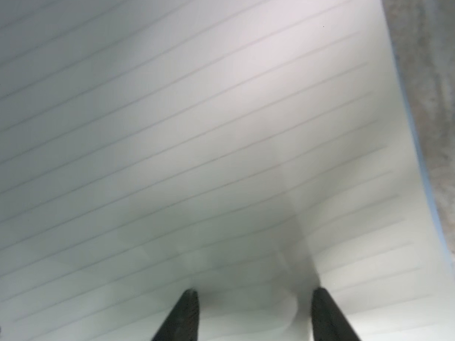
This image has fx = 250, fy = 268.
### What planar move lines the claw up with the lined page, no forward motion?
left: 3.2 cm, up: 5.8 cm

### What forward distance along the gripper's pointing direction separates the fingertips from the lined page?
about 1.4 cm

